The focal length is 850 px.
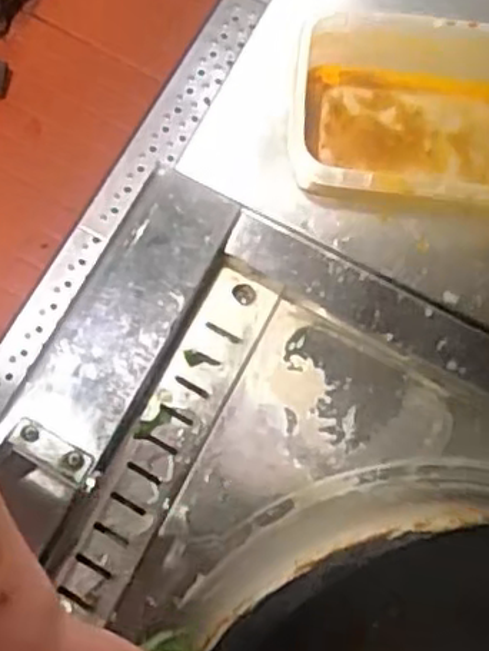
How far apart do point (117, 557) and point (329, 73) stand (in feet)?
1.376

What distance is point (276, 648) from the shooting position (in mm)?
510

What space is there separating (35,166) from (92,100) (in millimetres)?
169

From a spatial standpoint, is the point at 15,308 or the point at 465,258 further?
the point at 15,308

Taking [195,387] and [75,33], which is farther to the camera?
[75,33]

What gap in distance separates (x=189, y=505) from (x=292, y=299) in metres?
0.181

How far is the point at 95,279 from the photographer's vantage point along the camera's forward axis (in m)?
0.650

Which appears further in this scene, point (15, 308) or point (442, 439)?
point (15, 308)

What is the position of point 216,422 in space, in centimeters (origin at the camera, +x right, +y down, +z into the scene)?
(-2.4, 7.3, 68.4)

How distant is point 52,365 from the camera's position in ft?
2.089

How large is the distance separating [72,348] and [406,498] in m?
0.266

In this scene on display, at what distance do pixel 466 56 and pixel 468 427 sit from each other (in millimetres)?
293

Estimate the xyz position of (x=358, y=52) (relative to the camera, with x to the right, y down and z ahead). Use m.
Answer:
(0.093, -0.224, 0.688)

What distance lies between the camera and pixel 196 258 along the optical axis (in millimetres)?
662

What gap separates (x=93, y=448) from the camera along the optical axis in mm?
622

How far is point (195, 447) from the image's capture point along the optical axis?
678 mm

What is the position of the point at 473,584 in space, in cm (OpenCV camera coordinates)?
(12.3, 13.8, 51.5)

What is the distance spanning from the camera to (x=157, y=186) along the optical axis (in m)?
0.653

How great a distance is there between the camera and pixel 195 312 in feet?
2.281

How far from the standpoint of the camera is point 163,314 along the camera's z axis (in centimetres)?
65.1

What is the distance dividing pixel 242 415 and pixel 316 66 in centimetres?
29.2
